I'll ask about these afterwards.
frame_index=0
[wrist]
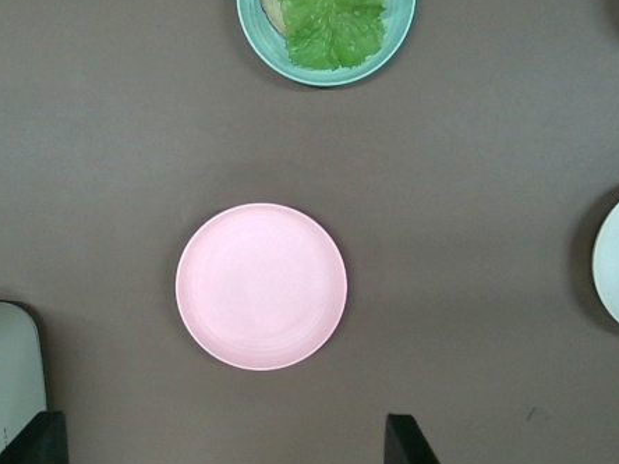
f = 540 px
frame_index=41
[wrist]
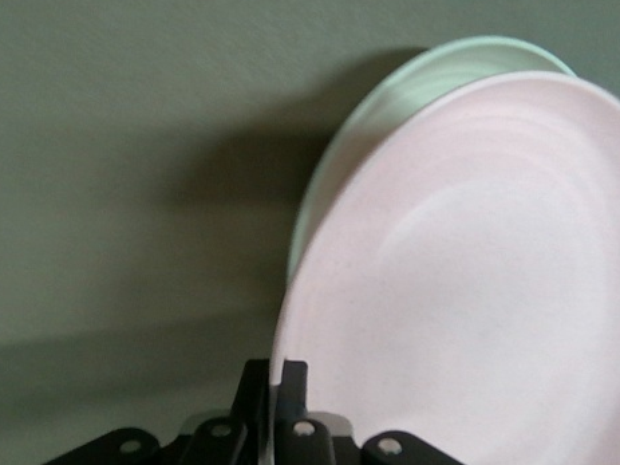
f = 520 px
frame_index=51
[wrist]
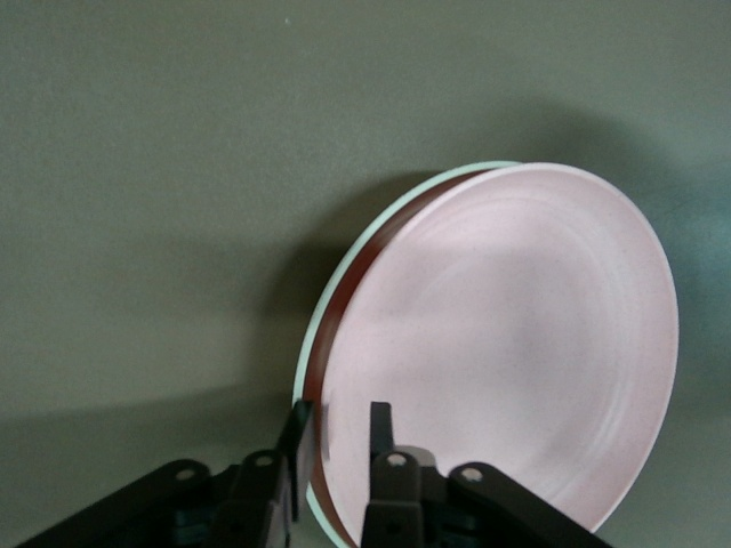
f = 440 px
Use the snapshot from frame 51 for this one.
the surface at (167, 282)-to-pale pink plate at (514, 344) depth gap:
0.056 meters
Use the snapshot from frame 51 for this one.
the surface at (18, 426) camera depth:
0.145 meters
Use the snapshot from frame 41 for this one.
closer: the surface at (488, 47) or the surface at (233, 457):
the surface at (233, 457)
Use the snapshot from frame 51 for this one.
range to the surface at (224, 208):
0.164 meters
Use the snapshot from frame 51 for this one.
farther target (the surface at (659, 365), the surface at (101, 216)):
the surface at (659, 365)
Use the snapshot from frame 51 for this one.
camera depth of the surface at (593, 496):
0.219 meters
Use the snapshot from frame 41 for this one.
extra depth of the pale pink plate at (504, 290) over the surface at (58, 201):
0.036 meters
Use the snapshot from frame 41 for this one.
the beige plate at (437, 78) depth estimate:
0.206 meters
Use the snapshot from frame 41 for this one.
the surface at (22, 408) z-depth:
0.186 meters
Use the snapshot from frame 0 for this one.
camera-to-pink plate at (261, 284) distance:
0.650 meters
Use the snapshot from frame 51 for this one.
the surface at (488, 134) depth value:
0.215 meters
